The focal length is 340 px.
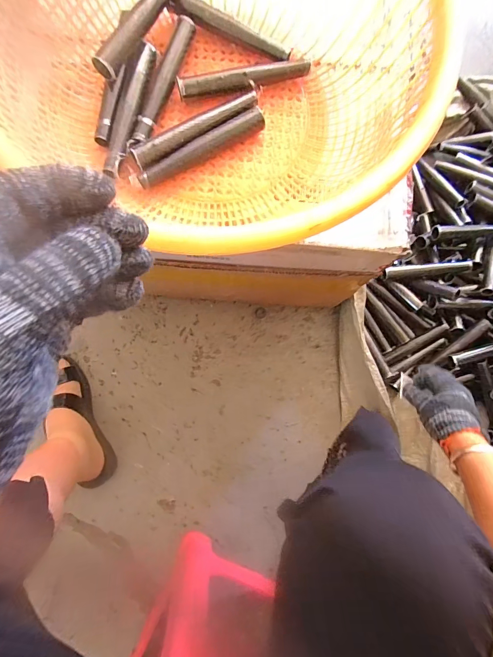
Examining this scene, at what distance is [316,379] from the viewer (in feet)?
2.15

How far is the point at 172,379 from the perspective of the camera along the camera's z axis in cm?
64.9

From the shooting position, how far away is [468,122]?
69.6 cm

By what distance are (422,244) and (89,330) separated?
626 mm

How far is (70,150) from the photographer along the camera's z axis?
0.35 m

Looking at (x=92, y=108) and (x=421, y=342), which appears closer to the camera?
(x=92, y=108)

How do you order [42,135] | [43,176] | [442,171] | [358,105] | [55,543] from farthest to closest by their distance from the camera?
[442,171] > [55,543] > [358,105] > [42,135] > [43,176]

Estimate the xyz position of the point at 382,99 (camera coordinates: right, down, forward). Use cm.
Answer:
(13.8, -23.3, 34.8)

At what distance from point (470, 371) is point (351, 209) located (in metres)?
0.53

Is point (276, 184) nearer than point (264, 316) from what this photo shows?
Yes

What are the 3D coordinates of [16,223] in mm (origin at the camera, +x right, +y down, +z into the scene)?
(-95, -44, 142)

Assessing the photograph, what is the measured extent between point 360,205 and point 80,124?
0.32m

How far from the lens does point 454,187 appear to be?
0.63 metres

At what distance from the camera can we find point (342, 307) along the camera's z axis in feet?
2.11

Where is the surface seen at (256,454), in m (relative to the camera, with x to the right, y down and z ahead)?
(0.019, 0.235, 0.637)

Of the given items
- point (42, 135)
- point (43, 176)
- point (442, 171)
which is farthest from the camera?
point (442, 171)

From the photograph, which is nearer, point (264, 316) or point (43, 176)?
point (43, 176)

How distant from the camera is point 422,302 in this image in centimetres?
60.0

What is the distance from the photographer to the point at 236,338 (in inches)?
25.92

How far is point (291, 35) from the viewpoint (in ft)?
1.32

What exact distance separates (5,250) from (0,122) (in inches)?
8.20

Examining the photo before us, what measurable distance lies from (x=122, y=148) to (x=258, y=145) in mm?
146

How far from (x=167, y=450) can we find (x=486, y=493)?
0.48m
